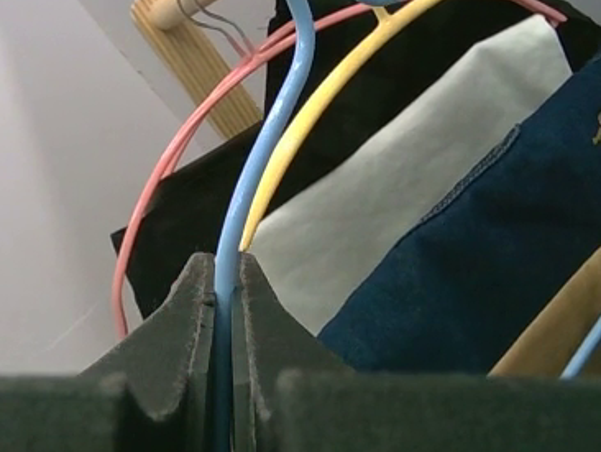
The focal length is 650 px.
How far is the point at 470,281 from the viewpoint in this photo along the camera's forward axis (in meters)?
0.31

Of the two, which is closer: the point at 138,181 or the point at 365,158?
the point at 365,158

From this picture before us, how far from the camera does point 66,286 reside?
2.687ft

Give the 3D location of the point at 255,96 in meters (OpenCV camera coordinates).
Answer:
(-0.046, -0.132, 0.649)

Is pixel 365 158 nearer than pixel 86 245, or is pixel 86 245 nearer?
pixel 365 158

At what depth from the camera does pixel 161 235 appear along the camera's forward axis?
471mm

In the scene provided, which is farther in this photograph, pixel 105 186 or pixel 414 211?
pixel 105 186

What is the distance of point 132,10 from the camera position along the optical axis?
1.864 feet

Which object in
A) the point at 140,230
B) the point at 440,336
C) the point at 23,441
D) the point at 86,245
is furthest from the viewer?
the point at 86,245

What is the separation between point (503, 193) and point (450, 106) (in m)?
0.18

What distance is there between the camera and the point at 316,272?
49.0 cm

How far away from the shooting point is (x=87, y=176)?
0.85 metres

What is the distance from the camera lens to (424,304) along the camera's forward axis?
12.12 inches

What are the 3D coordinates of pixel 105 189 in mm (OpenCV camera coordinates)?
(-268, -50, 866)

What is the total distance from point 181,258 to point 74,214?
0.42 meters

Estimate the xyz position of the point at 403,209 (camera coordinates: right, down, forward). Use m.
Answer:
(0.076, -0.013, 0.495)

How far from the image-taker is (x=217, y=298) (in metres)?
0.11

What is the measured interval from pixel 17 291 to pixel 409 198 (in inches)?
20.84

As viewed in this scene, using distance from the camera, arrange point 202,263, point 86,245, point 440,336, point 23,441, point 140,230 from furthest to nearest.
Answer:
point 86,245, point 140,230, point 440,336, point 202,263, point 23,441

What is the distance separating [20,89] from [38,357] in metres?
0.35

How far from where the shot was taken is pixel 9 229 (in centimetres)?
77.9

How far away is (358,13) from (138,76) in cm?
53.6

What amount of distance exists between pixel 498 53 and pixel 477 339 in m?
0.26
